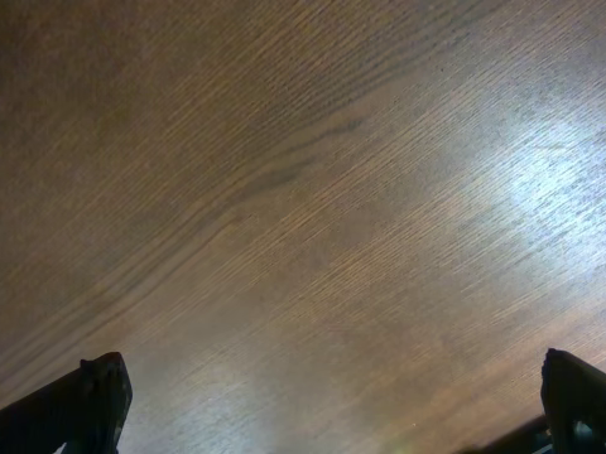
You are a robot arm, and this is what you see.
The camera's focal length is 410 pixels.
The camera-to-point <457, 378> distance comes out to 33.2 cm.
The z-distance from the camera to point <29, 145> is 24.9 cm.
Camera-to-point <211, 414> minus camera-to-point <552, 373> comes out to 25.7 cm.
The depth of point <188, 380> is 32.9 cm.
